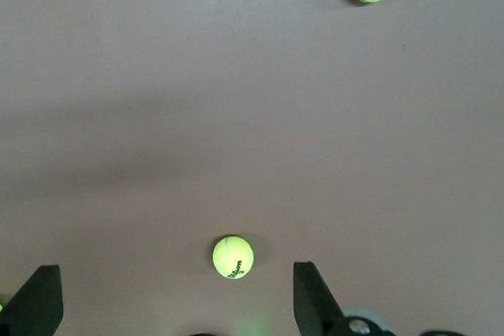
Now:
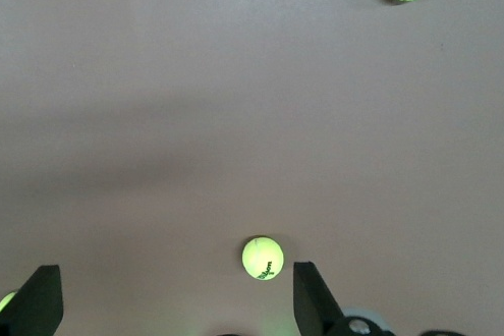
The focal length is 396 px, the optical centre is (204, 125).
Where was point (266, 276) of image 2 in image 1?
[236, 275]
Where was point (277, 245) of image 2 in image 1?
[247, 244]
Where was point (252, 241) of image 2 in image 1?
[222, 241]
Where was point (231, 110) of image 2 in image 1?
[200, 110]
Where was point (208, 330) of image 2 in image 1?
[179, 330]
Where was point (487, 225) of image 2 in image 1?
[446, 219]
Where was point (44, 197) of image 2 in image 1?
[9, 200]
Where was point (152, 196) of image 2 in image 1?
[121, 197]
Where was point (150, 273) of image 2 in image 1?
[120, 275]
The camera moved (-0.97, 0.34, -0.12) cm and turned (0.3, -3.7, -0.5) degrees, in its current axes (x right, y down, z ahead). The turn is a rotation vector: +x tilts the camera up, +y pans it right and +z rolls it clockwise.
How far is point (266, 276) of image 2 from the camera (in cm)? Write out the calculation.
In image 1: (236, 275)
Lens distortion: small
With the camera's turn undone = (236, 275) rotated by (-0.3, 3.7, 0.5) degrees = (261, 279)
Parallax in x = 261 - 266 = -5 px, too small to triangulate
Depth: about 63.6 cm
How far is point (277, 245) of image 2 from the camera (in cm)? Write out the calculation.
In image 1: (247, 244)
Lens distortion: small
With the camera's turn undone = (247, 244) rotated by (-0.3, 3.7, 0.5) degrees = (272, 248)
Parallax in x = 272 - 277 = -5 px, too small to triangulate
Depth: about 65.9 cm
